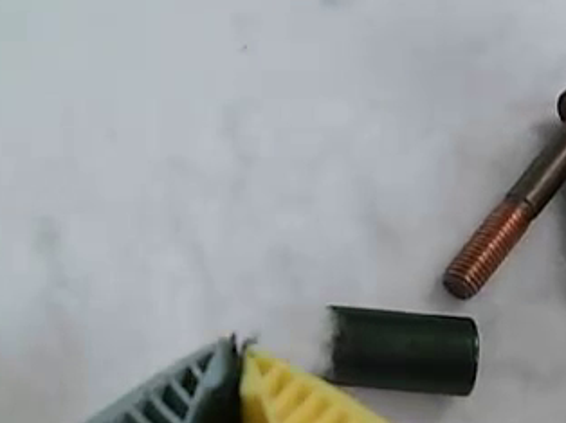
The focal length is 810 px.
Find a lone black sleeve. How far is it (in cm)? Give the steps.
Location: (401, 350)
Edges: (329, 344), (478, 358)
Apparent size = sqrt((478 - 329)**2 + (358 - 344)**2) = 150 px
Physical size ~ 3.3 cm
Distance from the camera = focal length * physical size / apparent size = 810 * 3.3 / 150 = 17.8 cm
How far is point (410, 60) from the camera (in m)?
0.238
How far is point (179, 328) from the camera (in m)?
0.193
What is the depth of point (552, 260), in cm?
20.6
